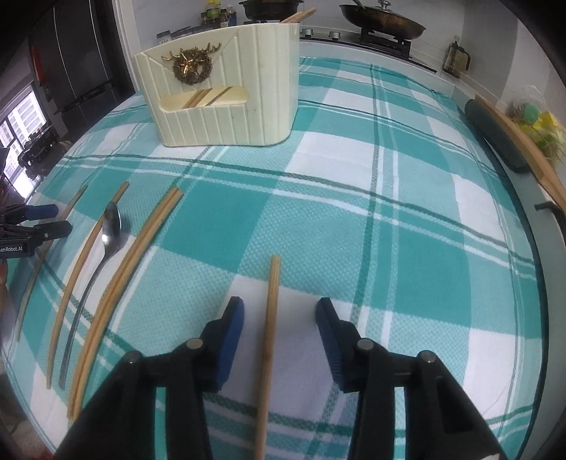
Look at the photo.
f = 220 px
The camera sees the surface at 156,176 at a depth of 18.7 centimeters.
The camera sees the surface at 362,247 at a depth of 14.2 centimeters.
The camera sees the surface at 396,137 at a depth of 21.5 centimeters.
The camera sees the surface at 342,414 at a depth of 8.9 centimeters.
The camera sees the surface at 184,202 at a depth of 16.6 centimeters.
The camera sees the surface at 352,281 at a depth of 13.0 centimeters.
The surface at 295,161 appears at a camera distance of 18.8 centimeters.
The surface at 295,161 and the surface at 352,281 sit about 11.8 centimeters from each other.
